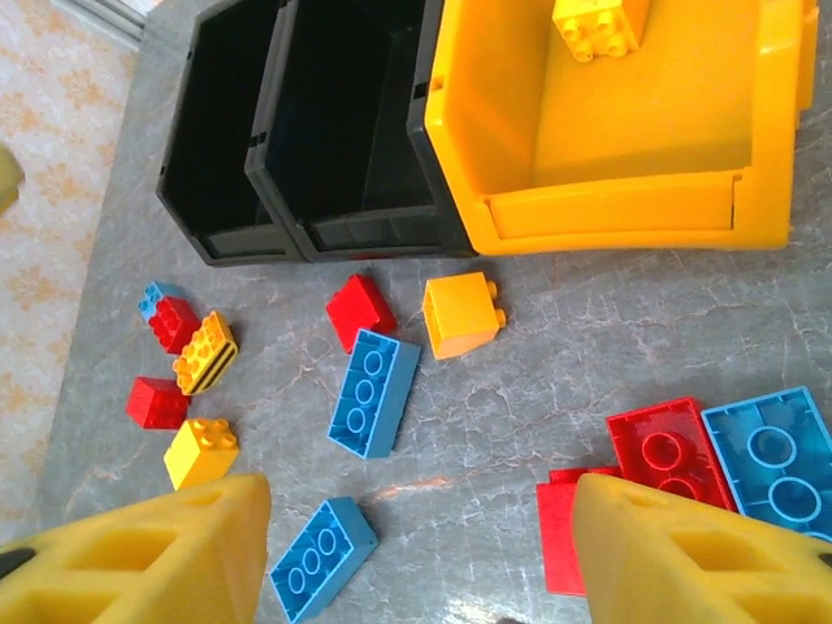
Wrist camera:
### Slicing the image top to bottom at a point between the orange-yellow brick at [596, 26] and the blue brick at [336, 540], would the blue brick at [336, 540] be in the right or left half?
left

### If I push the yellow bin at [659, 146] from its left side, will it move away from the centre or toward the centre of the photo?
away from the centre

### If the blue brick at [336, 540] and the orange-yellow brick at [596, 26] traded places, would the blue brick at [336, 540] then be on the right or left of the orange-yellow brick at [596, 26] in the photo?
right

